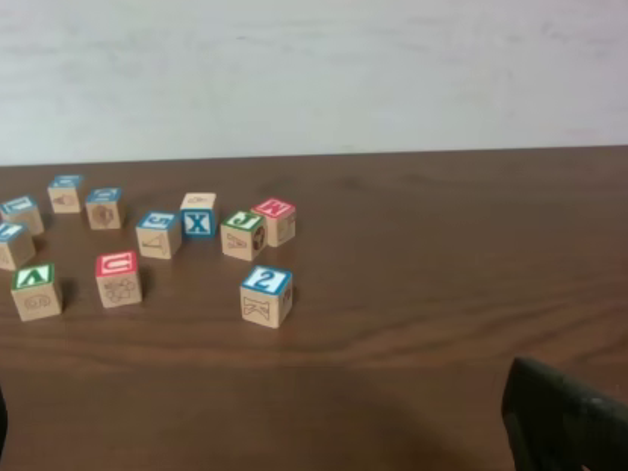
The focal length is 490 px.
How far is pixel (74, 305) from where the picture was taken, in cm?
36.3
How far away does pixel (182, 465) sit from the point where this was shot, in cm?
25.8
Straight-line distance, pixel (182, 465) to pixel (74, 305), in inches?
6.7
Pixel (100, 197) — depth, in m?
0.449
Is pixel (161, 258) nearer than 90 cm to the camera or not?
yes
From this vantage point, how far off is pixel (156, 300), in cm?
37.3
